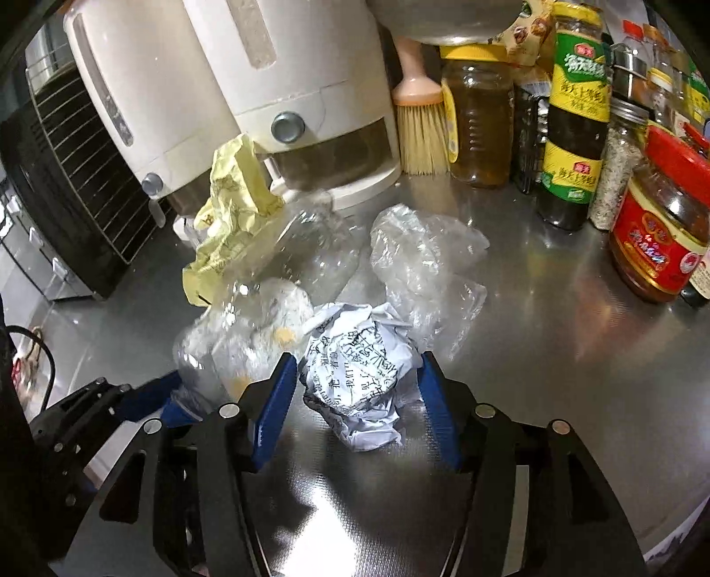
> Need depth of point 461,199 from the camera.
22.4 cm
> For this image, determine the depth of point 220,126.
22.5 cm
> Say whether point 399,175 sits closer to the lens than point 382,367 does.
no
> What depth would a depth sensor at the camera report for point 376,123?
20.7 cm
